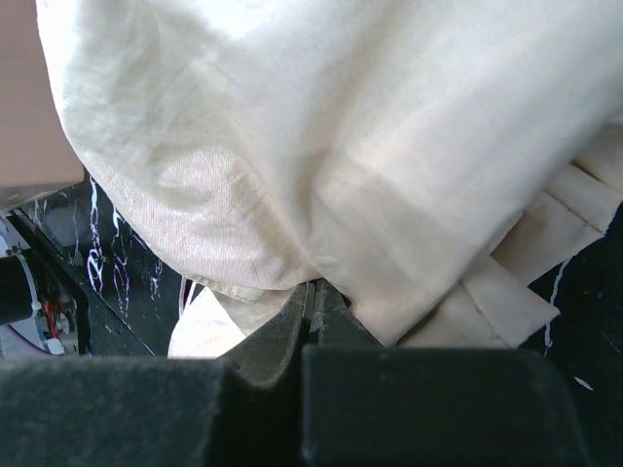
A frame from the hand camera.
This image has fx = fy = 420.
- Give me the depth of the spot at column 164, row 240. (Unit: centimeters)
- Approximately 16 centimeters.
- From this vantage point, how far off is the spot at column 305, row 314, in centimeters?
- Approximately 11 centimeters.
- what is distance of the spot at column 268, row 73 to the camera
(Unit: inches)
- Approximately 4 inches.
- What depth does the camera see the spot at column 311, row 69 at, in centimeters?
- Approximately 10 centimeters.
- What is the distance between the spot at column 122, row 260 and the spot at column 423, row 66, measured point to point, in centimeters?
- Approximately 25 centimeters.
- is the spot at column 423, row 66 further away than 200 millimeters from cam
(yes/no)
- No.
